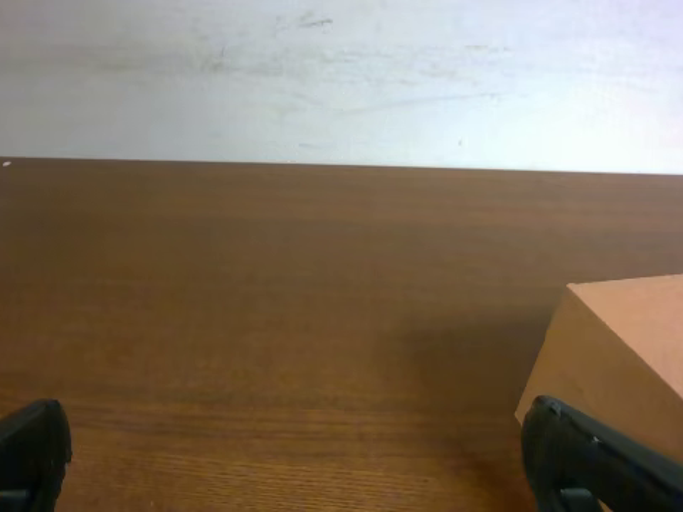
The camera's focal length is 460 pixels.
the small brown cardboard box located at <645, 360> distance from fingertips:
16cm
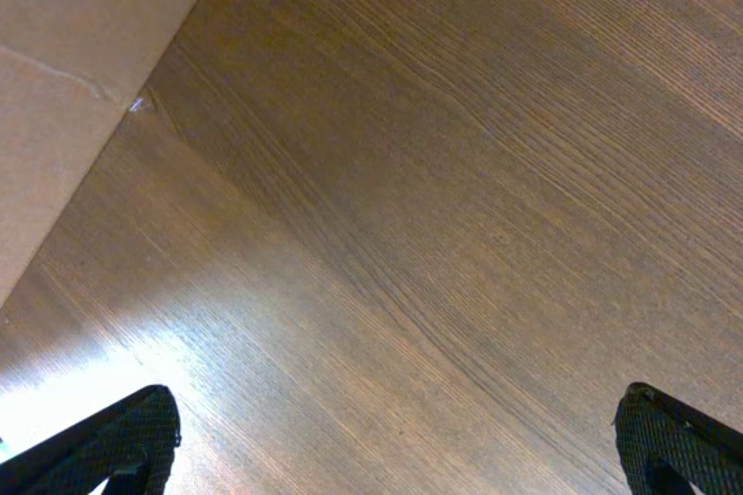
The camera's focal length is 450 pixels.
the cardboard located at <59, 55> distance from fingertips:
43cm
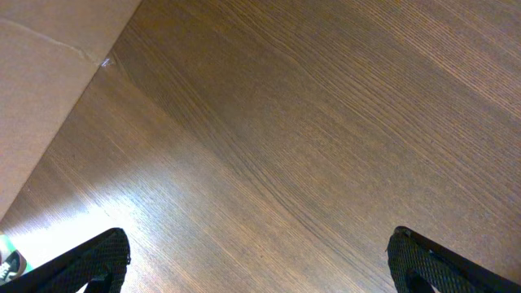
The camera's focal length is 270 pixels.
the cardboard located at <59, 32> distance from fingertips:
43cm
